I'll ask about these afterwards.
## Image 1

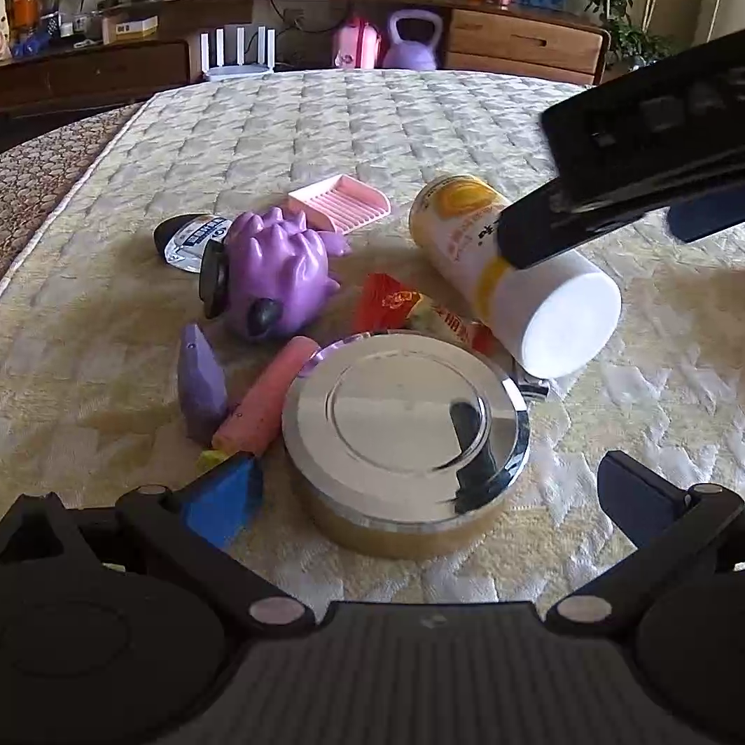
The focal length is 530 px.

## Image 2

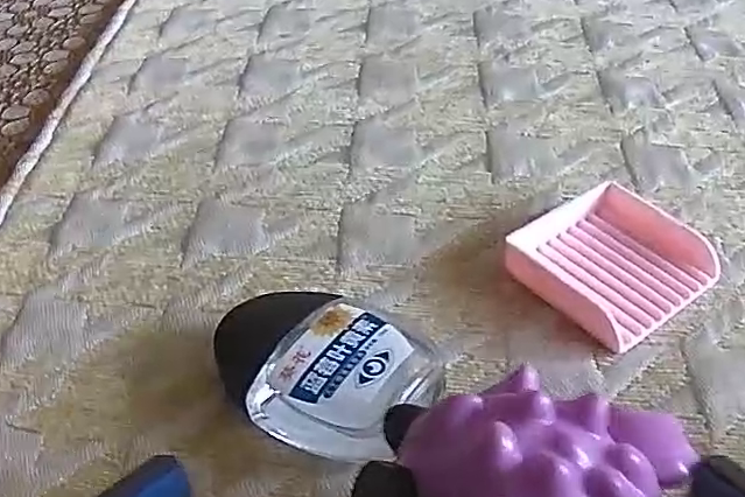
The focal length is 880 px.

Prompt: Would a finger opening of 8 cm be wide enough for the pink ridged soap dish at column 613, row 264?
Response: yes

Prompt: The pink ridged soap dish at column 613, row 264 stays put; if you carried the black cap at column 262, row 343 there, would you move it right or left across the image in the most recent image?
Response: right

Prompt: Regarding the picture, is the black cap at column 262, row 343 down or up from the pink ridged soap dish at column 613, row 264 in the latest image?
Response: down

